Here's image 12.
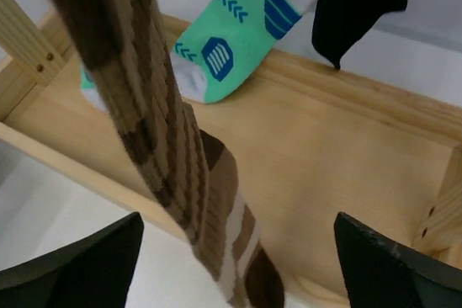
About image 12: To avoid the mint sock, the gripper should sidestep left.
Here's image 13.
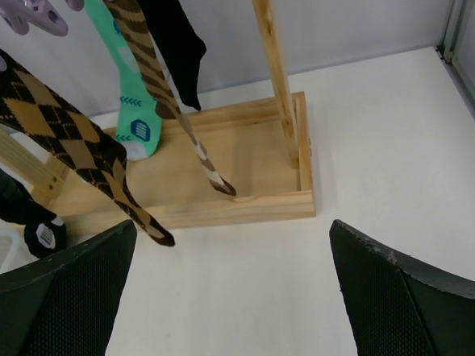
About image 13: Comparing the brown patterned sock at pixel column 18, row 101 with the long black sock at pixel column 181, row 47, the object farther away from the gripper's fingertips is the long black sock.
